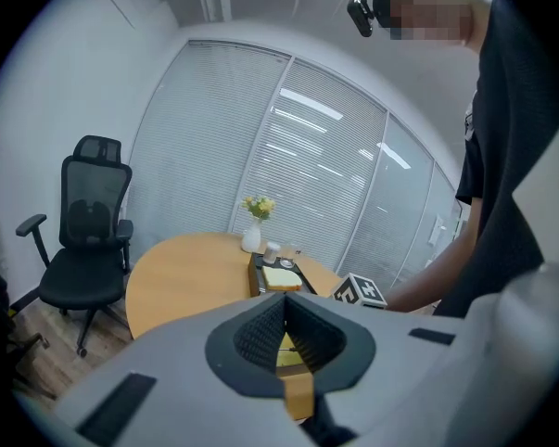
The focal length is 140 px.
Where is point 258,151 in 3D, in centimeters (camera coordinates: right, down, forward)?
(-16.4, -54.9, 98.7)

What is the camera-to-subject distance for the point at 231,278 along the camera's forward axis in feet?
1.620

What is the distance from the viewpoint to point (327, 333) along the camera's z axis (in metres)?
0.061

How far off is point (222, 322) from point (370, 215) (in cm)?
150.7

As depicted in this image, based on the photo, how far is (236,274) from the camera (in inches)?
20.82

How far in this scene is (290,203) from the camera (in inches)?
43.73

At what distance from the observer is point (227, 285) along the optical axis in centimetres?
45.4

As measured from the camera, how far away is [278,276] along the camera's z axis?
46.9cm

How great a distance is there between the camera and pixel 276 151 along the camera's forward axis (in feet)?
3.299

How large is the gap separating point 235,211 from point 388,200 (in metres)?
1.507

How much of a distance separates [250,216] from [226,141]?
62.0 cm

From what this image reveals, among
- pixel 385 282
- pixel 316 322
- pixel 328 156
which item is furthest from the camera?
pixel 385 282

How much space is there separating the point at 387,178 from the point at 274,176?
1.161m

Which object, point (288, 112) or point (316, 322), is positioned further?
point (288, 112)

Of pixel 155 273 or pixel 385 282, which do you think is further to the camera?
pixel 385 282

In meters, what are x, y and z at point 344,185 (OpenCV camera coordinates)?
(0.571, -0.329, 1.140)

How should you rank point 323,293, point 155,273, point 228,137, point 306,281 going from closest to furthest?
point 155,273, point 306,281, point 323,293, point 228,137

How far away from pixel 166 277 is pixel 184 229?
0.811m

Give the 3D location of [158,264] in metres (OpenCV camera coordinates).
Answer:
(-0.421, 0.147, 0.393)

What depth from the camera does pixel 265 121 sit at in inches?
36.89

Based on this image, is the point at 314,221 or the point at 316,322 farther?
the point at 314,221

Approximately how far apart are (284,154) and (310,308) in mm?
1106

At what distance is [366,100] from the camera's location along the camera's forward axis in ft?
3.208
